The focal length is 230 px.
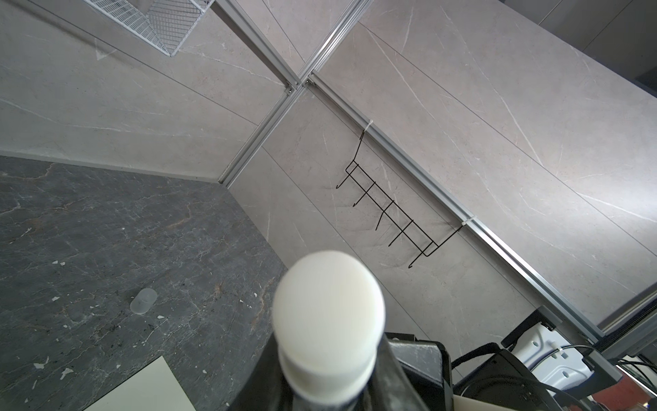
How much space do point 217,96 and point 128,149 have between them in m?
0.239

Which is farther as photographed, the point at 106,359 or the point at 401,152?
the point at 401,152

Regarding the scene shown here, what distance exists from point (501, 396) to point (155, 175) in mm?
737

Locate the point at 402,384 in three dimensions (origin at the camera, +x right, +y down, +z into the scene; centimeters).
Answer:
(2.1, 5.1, 6.5)

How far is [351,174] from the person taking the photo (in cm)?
73.3

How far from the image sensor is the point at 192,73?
20.82 inches

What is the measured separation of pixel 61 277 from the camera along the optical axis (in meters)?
0.310

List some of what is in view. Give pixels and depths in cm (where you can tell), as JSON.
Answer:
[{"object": "small white tube", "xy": [328, 313]}, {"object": "small translucent cap", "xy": [143, 302], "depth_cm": 34.5}]

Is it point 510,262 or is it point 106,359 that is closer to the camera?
point 106,359

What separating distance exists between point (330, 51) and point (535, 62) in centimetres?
57.4

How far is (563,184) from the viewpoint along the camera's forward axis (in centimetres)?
56.1

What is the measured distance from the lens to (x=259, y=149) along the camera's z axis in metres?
0.848

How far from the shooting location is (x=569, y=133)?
0.562m

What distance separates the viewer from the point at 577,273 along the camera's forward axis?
54.3cm

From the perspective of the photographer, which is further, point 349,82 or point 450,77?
point 349,82

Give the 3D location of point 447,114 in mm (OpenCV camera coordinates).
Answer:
(340, -214, 654)

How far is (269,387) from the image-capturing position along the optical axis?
0.203 feet

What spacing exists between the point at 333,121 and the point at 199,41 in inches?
16.06
